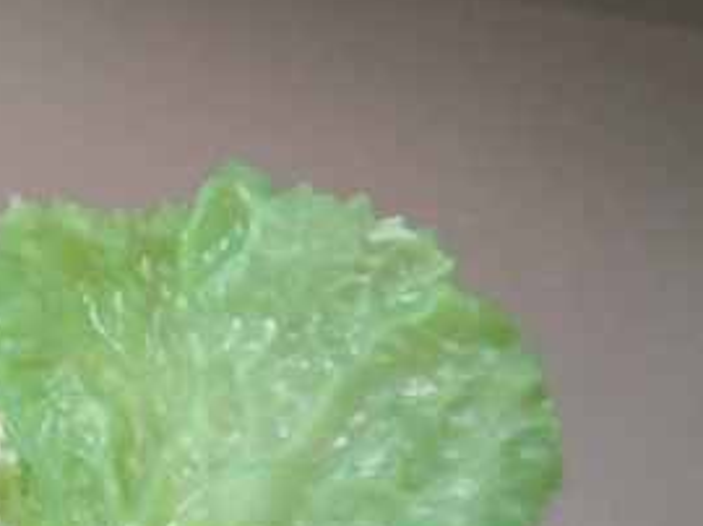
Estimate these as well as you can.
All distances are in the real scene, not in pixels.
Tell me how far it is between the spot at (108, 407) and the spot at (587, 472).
17.7 centimeters
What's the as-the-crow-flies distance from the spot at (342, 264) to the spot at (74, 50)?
30.6 centimeters
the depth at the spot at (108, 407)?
17.2 centimeters
